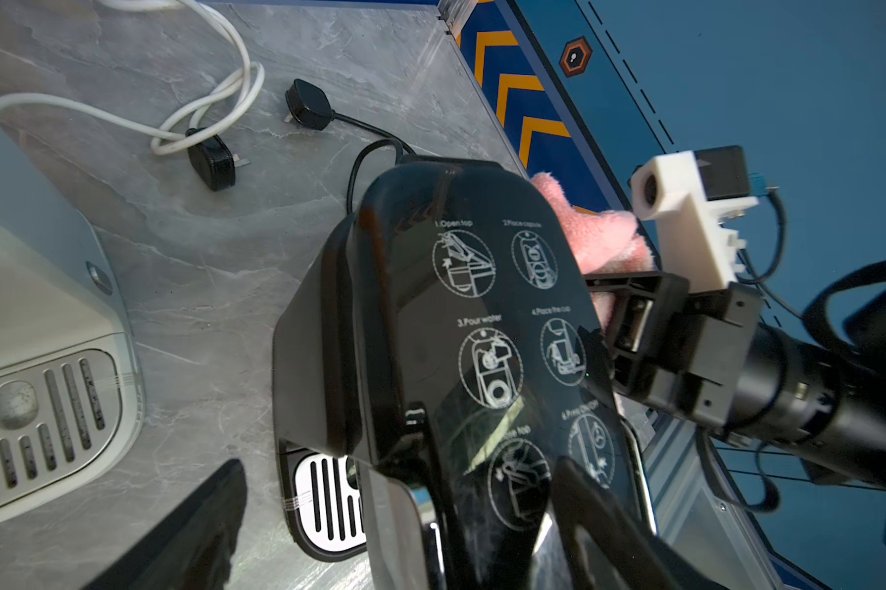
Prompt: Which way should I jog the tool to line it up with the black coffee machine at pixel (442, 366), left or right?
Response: Right

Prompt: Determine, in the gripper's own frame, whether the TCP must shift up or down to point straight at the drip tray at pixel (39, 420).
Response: Down

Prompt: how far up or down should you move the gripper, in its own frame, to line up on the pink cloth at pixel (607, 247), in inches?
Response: 0.9 in up

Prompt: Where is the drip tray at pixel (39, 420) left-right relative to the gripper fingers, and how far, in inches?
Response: 9.1 in to the left

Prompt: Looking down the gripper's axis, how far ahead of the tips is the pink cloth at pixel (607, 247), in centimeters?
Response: ~11.2 cm

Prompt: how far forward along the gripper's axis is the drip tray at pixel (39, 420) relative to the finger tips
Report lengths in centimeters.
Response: ~9.2 cm

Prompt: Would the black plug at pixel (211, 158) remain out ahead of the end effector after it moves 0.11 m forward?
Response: Yes

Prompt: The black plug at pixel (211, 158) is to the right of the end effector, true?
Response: No

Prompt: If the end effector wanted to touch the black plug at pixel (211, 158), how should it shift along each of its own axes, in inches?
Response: 6.4 in to the left; 2.1 in up; 9.5 in forward

